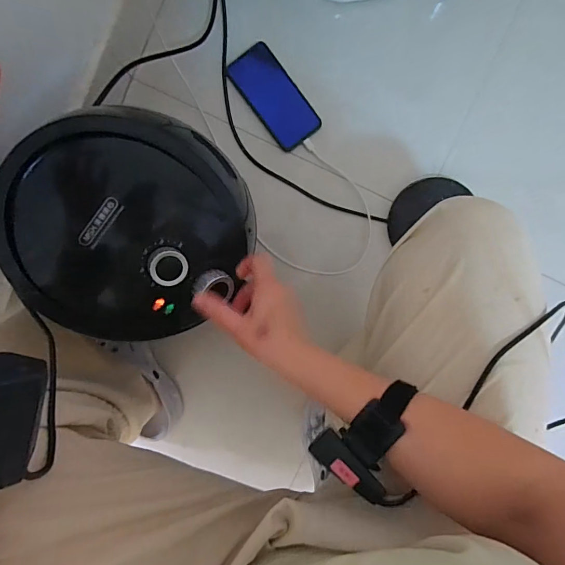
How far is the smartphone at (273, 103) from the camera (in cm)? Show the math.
Edge pixels: (241, 54), (306, 139)
Physical size across the line of sight ≈ 17.4 cm
Apparent size = √((306 − 241)² + (139 − 54)²) = 107 px
Focal length ≈ 400 px
Distance = focal length × physical size / apparent size = 400 × 17.4 / 107 = 65.0 cm
